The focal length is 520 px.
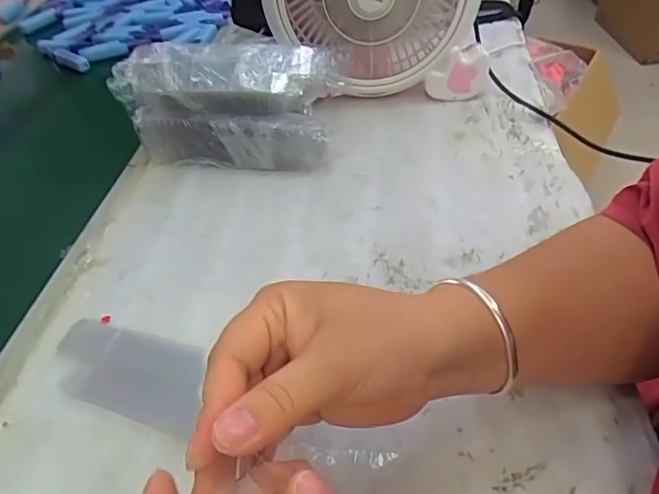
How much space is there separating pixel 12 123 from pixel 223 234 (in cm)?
79.6

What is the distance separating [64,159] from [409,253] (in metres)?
0.916

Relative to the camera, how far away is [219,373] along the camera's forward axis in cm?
20.7

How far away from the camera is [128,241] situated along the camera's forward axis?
1.469 feet

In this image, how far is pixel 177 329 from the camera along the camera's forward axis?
0.371 metres

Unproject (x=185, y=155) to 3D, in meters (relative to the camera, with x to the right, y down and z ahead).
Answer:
(-0.146, -0.092, 0.523)

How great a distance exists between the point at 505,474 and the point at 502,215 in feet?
0.665

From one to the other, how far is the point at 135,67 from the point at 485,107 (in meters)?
0.356

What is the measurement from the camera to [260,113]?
1.635ft

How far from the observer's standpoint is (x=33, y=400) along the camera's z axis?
1.116 ft

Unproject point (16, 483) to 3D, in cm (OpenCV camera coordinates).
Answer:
(-18.4, 13.9, 30.4)

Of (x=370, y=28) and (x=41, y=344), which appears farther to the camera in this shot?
(x=370, y=28)

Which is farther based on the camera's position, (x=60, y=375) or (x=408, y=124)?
(x=408, y=124)

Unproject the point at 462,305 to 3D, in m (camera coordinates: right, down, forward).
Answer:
(0.065, 0.028, 0.252)

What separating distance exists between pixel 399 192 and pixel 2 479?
0.350m

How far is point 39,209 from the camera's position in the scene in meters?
1.104

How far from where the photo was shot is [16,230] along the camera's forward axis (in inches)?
44.13

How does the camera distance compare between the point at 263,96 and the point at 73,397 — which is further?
the point at 263,96

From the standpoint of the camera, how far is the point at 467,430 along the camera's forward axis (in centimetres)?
31.0

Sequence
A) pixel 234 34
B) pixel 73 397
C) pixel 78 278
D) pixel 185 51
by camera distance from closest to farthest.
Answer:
pixel 73 397 → pixel 78 278 → pixel 185 51 → pixel 234 34

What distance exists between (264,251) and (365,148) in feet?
0.568

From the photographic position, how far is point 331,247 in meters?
0.419

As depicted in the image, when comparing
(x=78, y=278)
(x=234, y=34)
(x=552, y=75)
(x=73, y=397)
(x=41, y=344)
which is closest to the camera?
(x=73, y=397)
